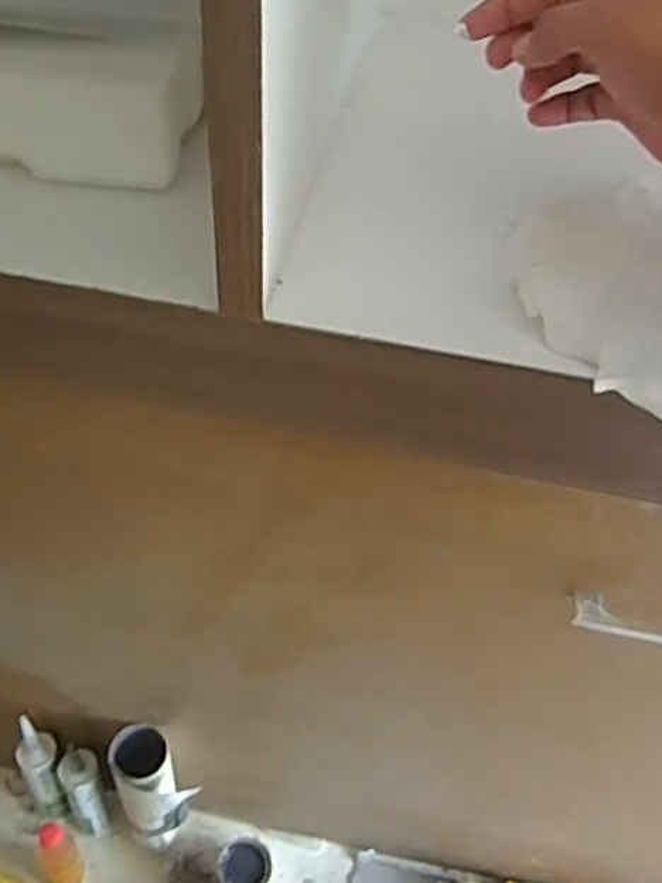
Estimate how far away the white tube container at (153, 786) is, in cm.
111.3
